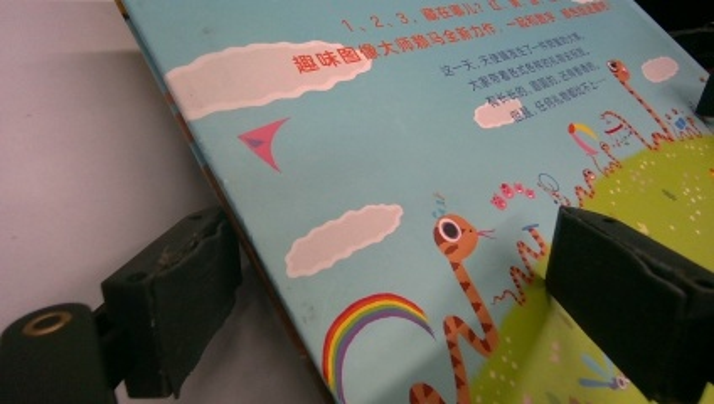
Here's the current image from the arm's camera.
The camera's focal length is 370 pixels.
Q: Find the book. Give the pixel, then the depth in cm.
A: (379,169), 10.4 centimeters
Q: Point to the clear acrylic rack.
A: not in this picture
